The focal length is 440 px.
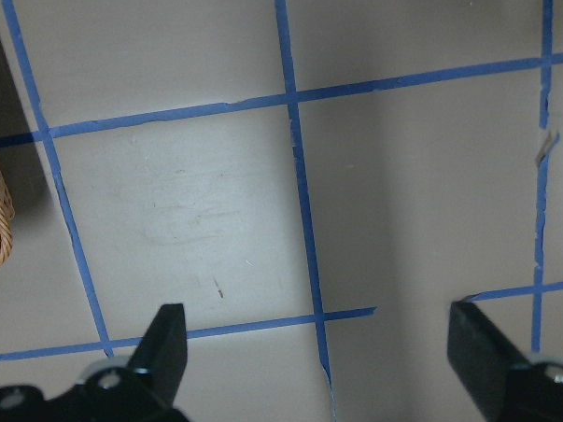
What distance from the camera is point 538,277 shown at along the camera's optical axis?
47.1 centimetres

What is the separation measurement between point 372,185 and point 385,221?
4.2cm

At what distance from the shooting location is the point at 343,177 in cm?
43.7

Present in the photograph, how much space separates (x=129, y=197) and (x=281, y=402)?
0.297 m

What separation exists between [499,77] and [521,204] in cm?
13.2

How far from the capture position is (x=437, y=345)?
498 millimetres

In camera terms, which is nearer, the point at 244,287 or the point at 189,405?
the point at 244,287

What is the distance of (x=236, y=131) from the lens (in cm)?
42.3

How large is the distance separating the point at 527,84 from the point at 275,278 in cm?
31.3

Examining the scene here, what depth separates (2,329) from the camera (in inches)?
19.17

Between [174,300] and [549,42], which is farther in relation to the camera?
[174,300]

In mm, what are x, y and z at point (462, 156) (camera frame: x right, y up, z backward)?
(179, 54, -430)

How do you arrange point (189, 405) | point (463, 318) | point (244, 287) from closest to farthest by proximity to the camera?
point (463, 318)
point (244, 287)
point (189, 405)

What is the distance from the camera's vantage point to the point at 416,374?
51.0 centimetres

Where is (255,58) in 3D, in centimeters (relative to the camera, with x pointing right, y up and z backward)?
(-2.4, 14.1, -40.2)

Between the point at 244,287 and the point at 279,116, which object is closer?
the point at 279,116

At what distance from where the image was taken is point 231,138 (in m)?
0.425

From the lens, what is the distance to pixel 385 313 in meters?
0.484

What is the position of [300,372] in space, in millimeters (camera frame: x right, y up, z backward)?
(22, -188, -508)

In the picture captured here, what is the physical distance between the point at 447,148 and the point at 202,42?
0.256 metres

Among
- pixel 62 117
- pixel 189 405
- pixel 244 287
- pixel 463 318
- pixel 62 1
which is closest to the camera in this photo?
pixel 463 318

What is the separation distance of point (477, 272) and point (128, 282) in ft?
1.232

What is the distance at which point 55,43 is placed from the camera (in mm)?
397
